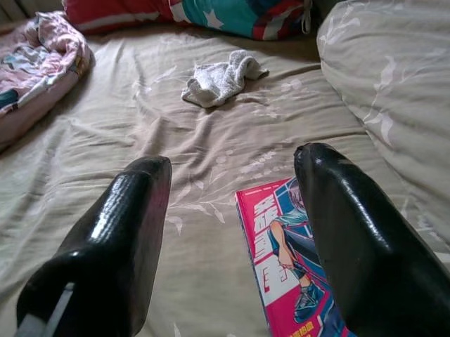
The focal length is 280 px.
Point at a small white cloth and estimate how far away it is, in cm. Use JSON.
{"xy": [221, 78], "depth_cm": 59.6}
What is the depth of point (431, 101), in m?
0.318
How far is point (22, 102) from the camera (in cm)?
59.5
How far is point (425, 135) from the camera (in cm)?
31.2
